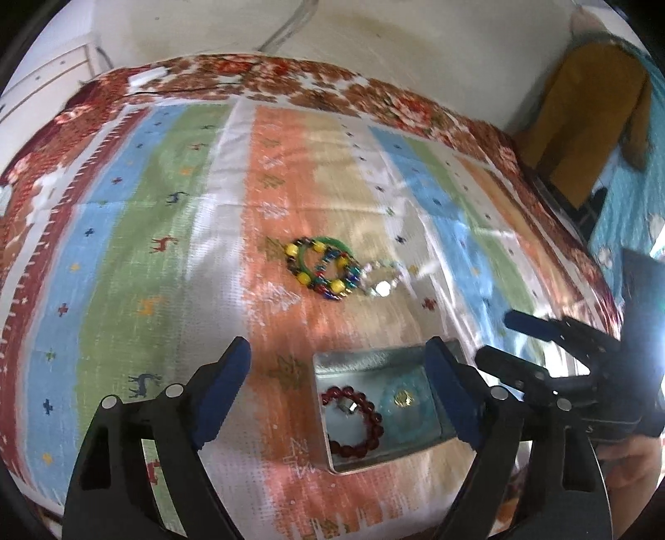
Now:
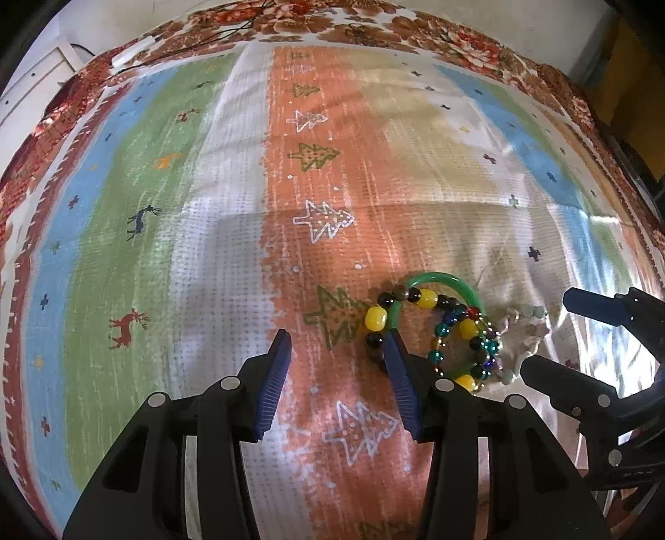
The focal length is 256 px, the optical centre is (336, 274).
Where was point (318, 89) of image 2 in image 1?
[280, 144]
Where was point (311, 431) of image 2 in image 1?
[255, 293]
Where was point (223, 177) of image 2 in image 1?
[223, 186]
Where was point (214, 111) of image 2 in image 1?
[216, 147]
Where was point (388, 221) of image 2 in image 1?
[306, 215]
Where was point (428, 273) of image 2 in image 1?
[323, 237]
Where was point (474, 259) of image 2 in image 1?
[352, 235]
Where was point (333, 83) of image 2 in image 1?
[291, 139]
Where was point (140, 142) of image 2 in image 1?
[168, 156]
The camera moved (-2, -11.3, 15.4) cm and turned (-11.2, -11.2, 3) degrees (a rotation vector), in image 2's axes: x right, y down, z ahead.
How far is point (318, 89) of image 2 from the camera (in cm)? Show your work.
Same point in image 1: (280, 144)
Lens distortion: too large to triangulate
Estimated depth: about 25.2 cm
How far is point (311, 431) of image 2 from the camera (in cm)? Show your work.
Same point in image 1: (255, 293)
Lens distortion: too large to triangulate
Estimated depth: about 11.8 cm
